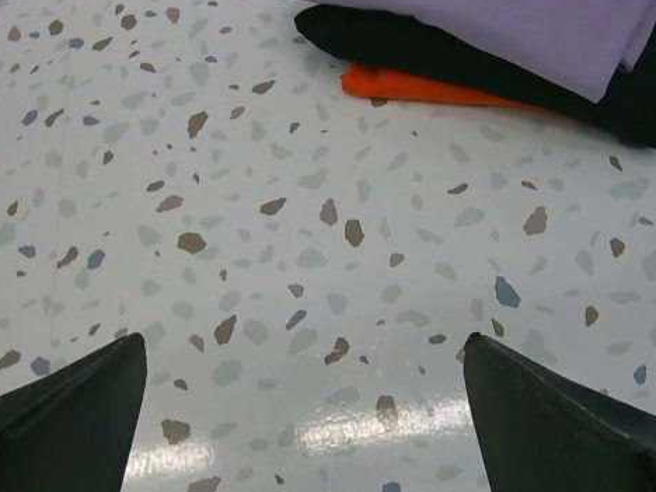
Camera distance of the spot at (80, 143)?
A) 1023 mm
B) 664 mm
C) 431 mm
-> C)
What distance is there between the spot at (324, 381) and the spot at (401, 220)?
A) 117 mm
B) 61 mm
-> A)
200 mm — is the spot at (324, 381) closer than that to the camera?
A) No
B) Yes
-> A)
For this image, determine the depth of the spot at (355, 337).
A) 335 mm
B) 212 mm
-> A)
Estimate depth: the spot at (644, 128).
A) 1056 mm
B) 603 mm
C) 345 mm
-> C)
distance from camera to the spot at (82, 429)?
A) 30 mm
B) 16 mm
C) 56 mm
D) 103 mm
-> D)
